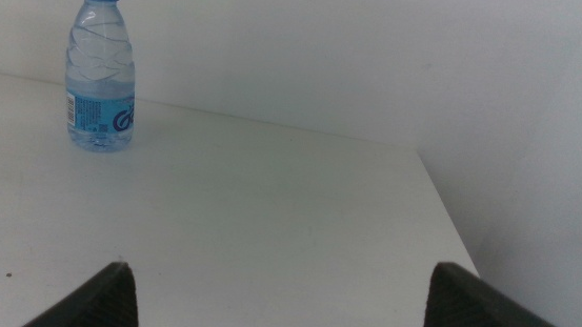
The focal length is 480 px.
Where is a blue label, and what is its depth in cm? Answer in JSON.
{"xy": [96, 115], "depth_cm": 48.2}
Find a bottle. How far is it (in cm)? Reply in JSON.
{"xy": [99, 61], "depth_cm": 45.8}
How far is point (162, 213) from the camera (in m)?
0.43
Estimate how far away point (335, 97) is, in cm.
63.6
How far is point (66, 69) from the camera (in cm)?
47.0
